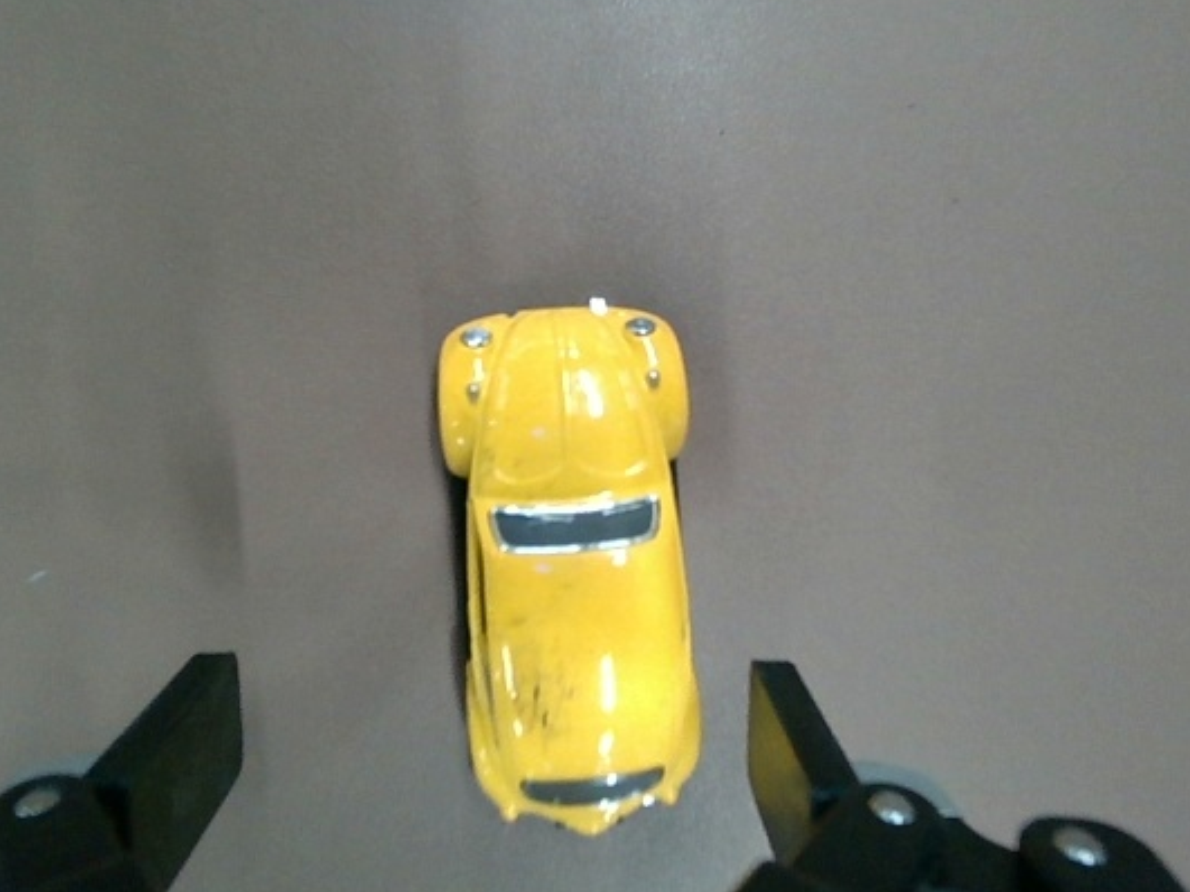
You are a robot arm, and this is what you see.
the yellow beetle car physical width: 3.8 cm
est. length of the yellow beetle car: 9.5 cm
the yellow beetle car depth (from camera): 15.0 cm
